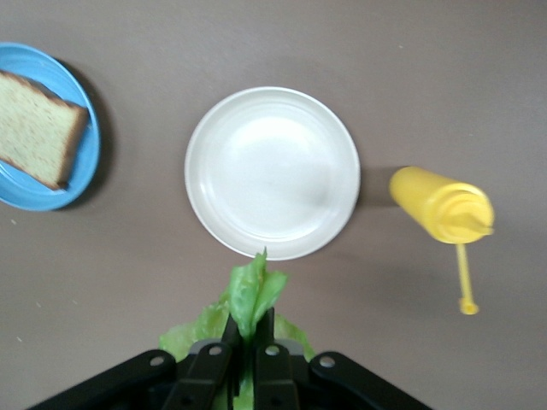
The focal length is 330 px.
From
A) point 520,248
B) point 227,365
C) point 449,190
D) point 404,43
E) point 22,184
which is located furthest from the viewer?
point 22,184

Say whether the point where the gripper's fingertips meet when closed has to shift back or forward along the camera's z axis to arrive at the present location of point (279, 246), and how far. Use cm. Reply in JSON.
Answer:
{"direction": "forward", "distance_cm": 24.0}

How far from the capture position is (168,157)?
413 millimetres

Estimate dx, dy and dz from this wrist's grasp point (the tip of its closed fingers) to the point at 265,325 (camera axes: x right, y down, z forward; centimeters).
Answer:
(0.6, -1.0, -2.5)

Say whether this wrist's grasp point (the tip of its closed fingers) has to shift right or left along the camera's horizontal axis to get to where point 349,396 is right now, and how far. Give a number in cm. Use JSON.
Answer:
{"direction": "right", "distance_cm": 3.2}

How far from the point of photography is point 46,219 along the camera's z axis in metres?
0.457

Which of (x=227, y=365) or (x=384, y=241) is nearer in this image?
(x=227, y=365)

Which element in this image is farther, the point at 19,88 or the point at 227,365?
the point at 19,88

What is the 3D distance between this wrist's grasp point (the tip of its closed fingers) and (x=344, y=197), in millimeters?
243

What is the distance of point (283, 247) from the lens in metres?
0.403

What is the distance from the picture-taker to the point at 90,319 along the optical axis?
48.6 cm

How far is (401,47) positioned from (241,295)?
0.329m

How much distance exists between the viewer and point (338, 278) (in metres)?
0.421

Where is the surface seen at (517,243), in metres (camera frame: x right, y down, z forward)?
(0.282, 0.044, 0.382)

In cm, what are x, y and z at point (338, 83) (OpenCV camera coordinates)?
(7.0, -13.8, 36.8)

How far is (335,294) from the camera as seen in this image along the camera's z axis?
42.7cm

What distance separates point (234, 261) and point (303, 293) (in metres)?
0.099

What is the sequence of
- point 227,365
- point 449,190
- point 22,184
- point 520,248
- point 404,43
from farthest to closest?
point 22,184 > point 520,248 > point 404,43 > point 449,190 > point 227,365

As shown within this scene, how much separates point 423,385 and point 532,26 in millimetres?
439

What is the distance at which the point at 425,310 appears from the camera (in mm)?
415

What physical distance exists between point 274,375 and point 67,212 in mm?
452

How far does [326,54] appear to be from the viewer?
1.190ft

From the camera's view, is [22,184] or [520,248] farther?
[22,184]

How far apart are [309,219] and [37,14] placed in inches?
16.08

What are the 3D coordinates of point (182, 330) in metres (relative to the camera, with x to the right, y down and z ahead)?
(-0.048, 0.064, 0.168)

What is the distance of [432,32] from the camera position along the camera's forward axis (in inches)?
13.54

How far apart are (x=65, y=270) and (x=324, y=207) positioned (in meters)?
0.380
